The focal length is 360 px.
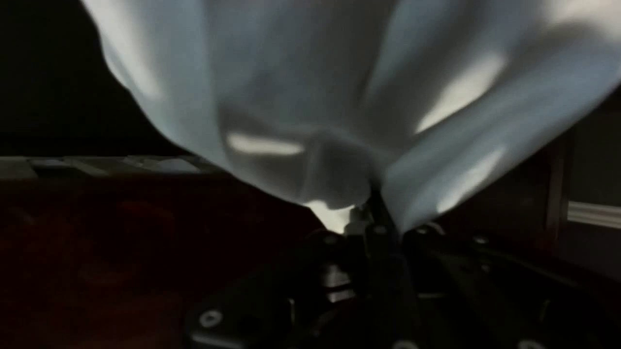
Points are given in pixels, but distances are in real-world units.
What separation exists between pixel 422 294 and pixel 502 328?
1.04 inches

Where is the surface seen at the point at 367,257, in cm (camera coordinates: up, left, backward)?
(-2.4, -1.6, -10.5)

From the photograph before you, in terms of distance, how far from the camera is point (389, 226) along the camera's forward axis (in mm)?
130

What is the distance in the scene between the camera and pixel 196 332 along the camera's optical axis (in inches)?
3.17

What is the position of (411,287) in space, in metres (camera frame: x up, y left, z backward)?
(-0.028, -0.025, -0.090)

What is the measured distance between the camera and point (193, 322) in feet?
0.274

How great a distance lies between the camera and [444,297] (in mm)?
94

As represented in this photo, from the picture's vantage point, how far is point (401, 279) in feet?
0.303

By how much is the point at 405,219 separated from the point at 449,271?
4.2cm

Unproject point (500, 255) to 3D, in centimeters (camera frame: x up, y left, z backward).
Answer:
(-2.5, -5.8, -11.0)

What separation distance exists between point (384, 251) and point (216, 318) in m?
0.051

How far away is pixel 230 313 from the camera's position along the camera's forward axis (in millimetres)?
87

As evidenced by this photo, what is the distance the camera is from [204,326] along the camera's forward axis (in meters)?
0.082

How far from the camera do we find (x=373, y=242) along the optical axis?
0.116 metres

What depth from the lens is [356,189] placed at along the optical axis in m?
0.157
